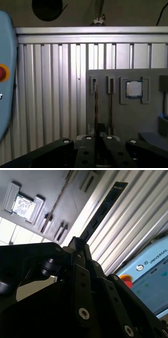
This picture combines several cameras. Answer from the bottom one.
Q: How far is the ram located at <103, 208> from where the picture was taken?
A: About 14.8 cm from the camera.
